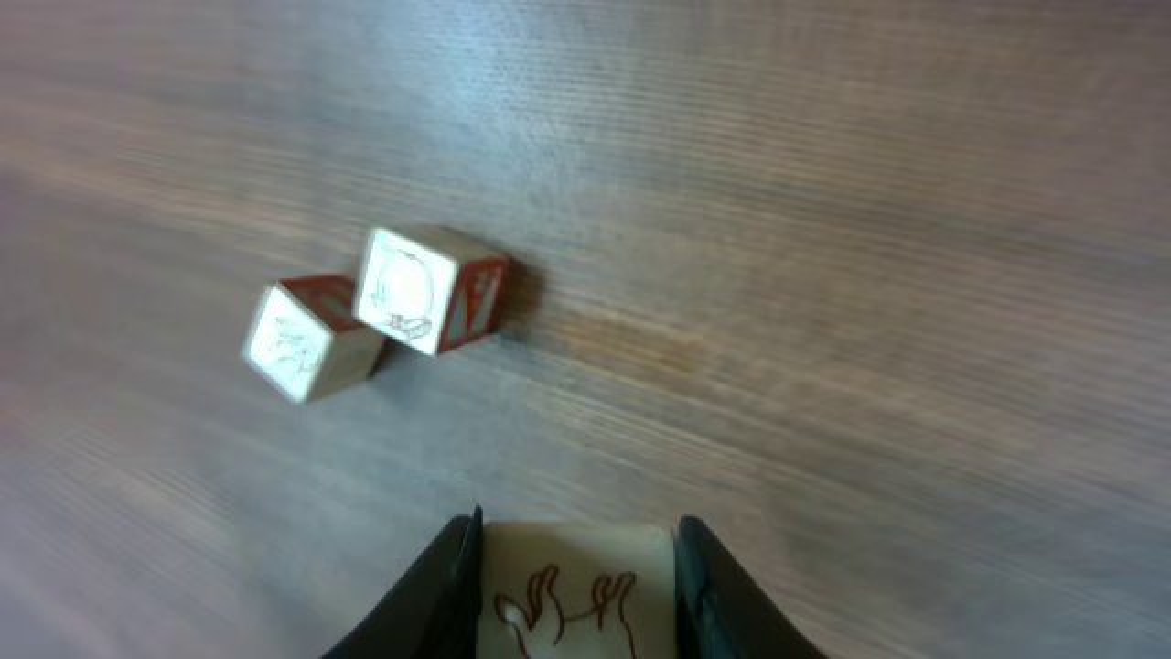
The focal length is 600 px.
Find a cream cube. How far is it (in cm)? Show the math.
Position in the image: (311, 348)
Edges: (277, 282), (337, 391)
Size in the image = sqrt((337 - 277)^2 + (391 - 282)^2) = 124 px
True size: about 4.2 cm
Depth = focal length * true size / size in the image = 600 * 4.2 / 124 = 20.3 cm
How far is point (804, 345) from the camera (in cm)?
15.9
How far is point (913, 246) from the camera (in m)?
0.14
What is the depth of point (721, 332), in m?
0.17
